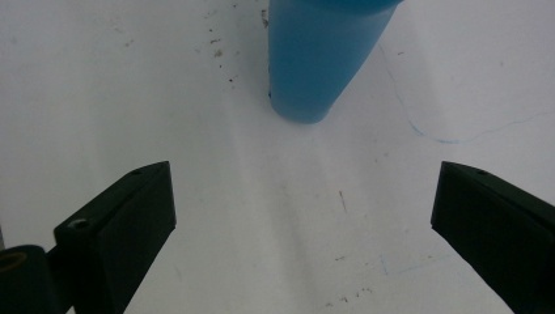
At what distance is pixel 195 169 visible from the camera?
0.203m

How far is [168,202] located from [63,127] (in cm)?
17.2

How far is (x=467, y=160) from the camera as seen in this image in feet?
0.661

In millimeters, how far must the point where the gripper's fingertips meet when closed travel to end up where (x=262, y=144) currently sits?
95

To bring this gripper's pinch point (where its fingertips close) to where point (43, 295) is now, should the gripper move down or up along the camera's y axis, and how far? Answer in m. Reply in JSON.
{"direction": "down", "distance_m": 0.018}

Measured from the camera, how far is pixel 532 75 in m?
0.207

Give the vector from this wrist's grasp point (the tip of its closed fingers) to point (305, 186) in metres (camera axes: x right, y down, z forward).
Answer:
(0.011, 0.015, 0.089)

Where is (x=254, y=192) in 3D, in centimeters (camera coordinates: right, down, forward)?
(-1.6, 2.6, 20.1)

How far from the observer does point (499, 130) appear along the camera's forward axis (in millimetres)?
203

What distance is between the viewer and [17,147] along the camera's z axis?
0.205m

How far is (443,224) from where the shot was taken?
9.2 centimetres

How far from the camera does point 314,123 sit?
0.666 ft

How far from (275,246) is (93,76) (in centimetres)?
18.2

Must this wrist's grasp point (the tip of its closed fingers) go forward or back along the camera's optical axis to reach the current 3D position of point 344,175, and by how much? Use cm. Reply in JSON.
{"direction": "forward", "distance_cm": 8.9}

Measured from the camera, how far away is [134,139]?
0.205 m

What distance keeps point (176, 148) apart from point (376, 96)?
0.150 metres

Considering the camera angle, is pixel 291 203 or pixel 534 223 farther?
pixel 291 203

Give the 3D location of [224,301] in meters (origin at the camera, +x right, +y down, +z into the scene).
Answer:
(-0.036, 0.100, 0.194)

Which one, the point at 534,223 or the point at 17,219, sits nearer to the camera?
the point at 534,223

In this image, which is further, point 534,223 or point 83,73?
point 83,73

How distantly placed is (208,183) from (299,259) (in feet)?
0.270

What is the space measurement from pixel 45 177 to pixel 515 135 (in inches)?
13.36

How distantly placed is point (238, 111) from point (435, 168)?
146mm

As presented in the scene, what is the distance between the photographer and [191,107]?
20.7 centimetres

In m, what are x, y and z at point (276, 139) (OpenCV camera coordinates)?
(0.000, -0.012, 0.204)
